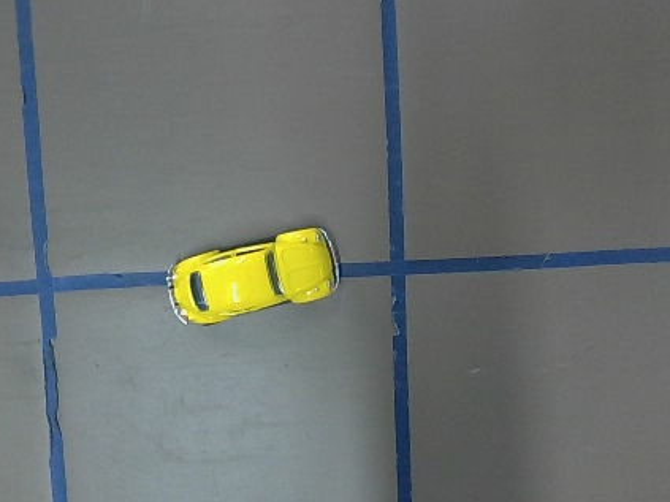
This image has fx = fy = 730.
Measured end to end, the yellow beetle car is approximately 11.4 cm.
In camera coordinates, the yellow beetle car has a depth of 48.1 cm.
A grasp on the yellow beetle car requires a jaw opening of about 4.3 cm.
